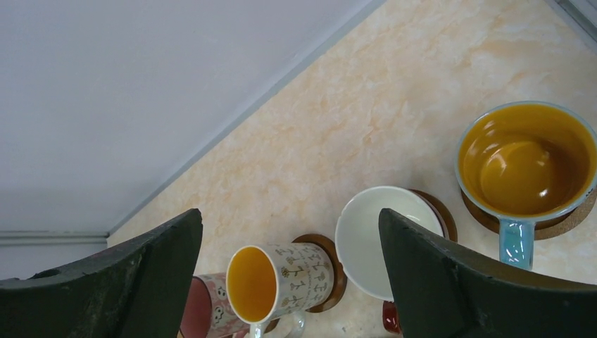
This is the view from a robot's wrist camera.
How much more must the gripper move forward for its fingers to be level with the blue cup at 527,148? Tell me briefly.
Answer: 13 cm or so.
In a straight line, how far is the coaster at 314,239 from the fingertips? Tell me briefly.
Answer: I estimate 31 cm.
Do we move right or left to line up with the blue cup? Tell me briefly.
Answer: Right, no doubt.
